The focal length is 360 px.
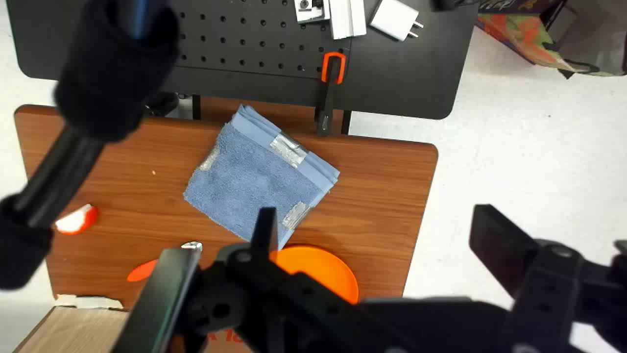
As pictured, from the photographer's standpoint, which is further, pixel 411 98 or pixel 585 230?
pixel 585 230

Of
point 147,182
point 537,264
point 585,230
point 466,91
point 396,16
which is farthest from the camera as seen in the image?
point 585,230

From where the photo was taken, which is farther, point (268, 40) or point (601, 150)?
point (601, 150)

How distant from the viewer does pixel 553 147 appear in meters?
1.274

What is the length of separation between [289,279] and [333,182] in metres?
0.415

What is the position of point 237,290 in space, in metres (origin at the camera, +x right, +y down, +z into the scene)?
(-0.023, 0.034, 0.109)

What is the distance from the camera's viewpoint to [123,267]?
0.586m

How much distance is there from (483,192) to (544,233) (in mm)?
322

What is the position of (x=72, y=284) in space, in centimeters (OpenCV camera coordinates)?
(-40.3, 17.7, 60.0)

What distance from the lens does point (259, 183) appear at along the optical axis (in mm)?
508

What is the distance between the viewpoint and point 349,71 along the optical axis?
0.465 meters

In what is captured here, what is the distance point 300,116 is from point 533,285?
448 mm

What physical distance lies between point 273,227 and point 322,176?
1.208 feet

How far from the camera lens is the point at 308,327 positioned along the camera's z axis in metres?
0.081

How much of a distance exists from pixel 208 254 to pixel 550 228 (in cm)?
137.3

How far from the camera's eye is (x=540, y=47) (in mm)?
847

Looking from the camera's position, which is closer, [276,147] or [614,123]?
[276,147]

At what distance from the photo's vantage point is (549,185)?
133.3cm

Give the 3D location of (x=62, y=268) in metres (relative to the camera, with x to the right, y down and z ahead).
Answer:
(-0.411, 0.149, 0.588)

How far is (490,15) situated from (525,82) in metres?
0.396

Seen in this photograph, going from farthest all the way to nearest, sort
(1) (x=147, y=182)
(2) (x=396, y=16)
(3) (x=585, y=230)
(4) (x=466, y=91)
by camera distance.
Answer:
(3) (x=585, y=230) > (4) (x=466, y=91) > (1) (x=147, y=182) > (2) (x=396, y=16)

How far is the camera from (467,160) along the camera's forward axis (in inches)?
51.21

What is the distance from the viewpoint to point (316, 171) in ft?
1.645
